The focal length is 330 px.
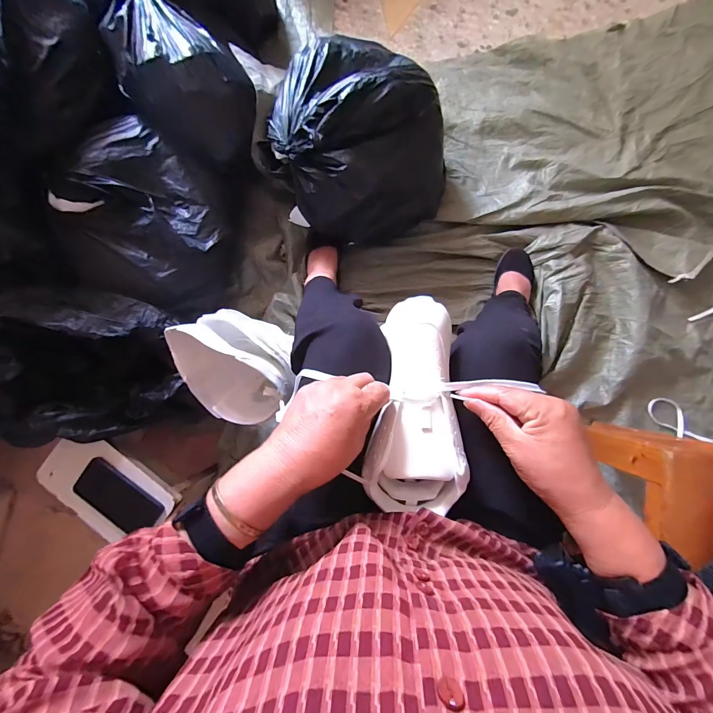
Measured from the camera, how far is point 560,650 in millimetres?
184

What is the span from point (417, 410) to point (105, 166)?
2.805ft

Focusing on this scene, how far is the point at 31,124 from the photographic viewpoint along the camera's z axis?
0.611m

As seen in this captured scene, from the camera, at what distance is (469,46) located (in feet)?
2.839

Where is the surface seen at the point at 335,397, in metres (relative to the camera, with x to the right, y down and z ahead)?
(-0.019, 0.037, 0.295)

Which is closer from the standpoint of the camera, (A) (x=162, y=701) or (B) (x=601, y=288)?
(A) (x=162, y=701)

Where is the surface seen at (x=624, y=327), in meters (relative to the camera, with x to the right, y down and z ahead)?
(0.638, -0.070, 0.779)

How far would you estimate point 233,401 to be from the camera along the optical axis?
0.617 meters

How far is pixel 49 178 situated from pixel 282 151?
0.479 meters

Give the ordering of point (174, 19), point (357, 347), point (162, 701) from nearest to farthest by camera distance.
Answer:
1. point (162, 701)
2. point (357, 347)
3. point (174, 19)

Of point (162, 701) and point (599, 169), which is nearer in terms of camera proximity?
point (162, 701)

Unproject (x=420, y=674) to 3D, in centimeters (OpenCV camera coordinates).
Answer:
(3.3, 16.3, 16.7)

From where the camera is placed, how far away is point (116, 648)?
0.712 ft

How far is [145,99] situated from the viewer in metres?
0.631

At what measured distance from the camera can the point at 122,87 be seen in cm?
65.0

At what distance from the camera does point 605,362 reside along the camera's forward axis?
31.36 inches

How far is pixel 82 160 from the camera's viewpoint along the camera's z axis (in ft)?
2.287

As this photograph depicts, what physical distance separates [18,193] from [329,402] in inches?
31.50

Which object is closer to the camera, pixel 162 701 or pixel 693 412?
pixel 162 701

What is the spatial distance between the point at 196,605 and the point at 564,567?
317 millimetres

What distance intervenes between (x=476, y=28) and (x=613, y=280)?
754 mm

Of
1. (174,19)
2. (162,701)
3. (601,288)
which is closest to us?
(162,701)

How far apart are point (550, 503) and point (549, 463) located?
0.038 metres
